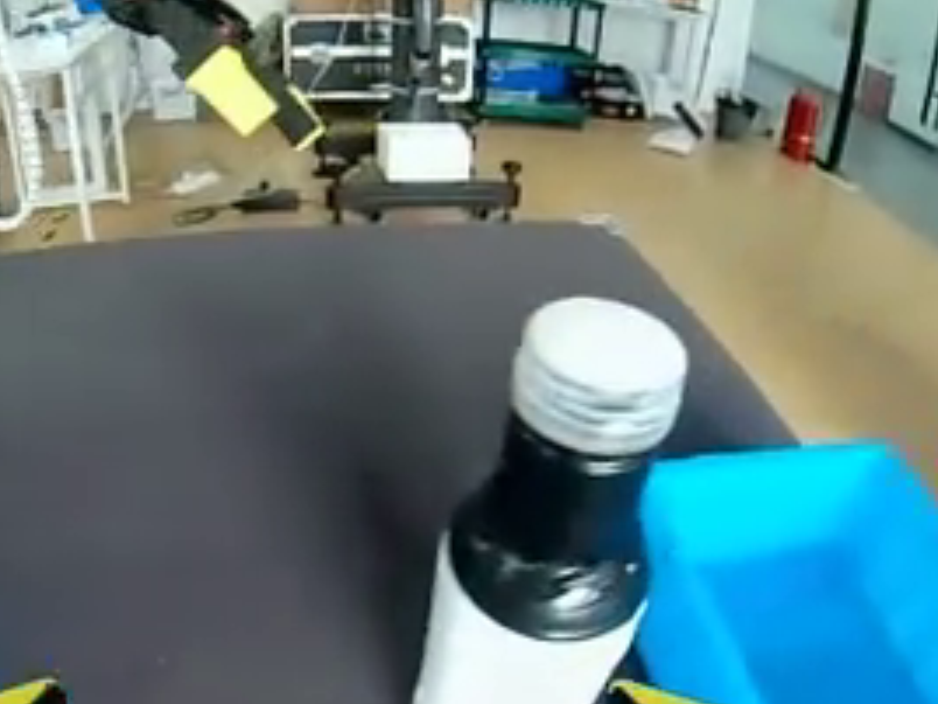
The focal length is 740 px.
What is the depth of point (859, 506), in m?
0.343
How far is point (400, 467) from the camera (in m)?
0.426
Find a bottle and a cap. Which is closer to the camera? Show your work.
Bottle: pixel (537, 579), depth ~ 18.7 cm
Cap: pixel (600, 369), depth ~ 15.9 cm
Compare the depths: 15.9 < 18.7
Closer to the camera: cap
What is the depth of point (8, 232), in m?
2.552
